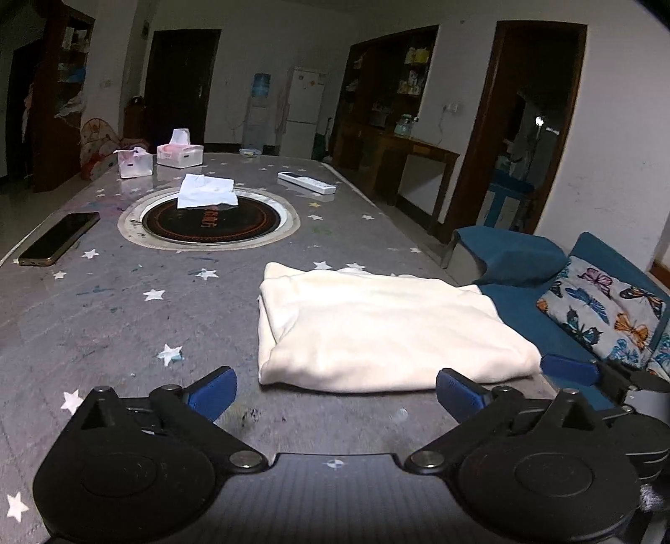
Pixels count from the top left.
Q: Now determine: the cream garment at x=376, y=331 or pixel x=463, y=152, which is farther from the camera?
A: pixel x=463, y=152
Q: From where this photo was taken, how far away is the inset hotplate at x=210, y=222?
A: 46 cm
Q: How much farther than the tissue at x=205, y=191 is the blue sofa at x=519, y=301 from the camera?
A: 56 cm
